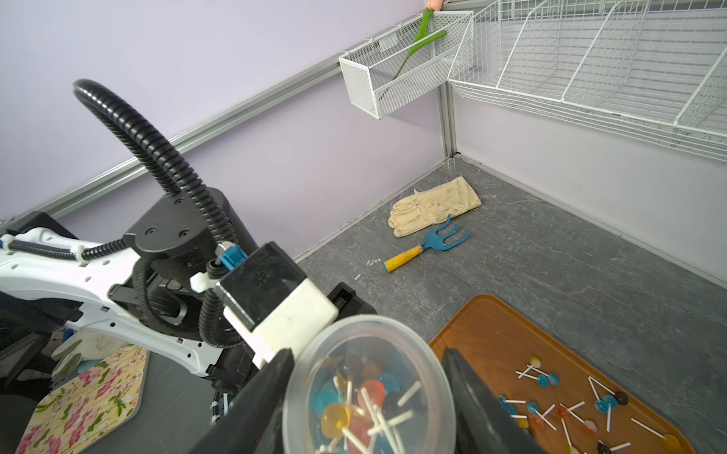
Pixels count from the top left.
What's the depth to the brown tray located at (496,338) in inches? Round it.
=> 18 inches
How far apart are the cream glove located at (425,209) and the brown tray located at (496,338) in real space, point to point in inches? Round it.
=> 14 inches
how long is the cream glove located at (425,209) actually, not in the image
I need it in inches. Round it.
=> 10 inches
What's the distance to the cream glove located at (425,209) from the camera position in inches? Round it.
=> 28 inches
